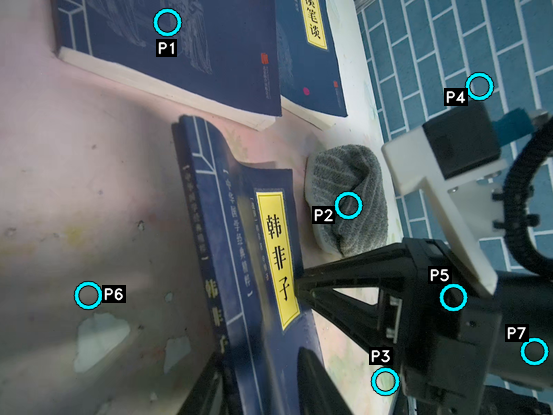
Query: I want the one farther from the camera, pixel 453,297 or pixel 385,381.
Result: Pixel 385,381, by depth.
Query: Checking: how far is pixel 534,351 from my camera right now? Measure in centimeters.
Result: Around 11.4 cm.
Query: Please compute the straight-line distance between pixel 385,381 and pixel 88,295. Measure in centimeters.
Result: Roughly 37.3 cm in a straight line.
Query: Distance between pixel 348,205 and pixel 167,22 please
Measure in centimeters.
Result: About 20.0 cm apart.
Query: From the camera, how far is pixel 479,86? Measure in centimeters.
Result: Estimated at 52.5 cm.
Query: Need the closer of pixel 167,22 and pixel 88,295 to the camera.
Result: Pixel 88,295 is closer.
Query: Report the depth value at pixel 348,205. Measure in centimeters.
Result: Close to 24.5 cm.
